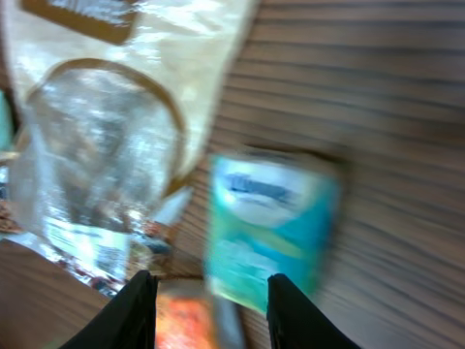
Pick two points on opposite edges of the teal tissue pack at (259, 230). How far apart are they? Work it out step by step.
True span ≈ 5.2 cm
Edges: (210, 226), (328, 236)
Span in pixels = √((328 - 210)² + (236 - 226)²) = 118 px
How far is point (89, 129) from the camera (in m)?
0.167
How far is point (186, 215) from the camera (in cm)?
19.0
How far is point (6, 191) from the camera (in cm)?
20.8
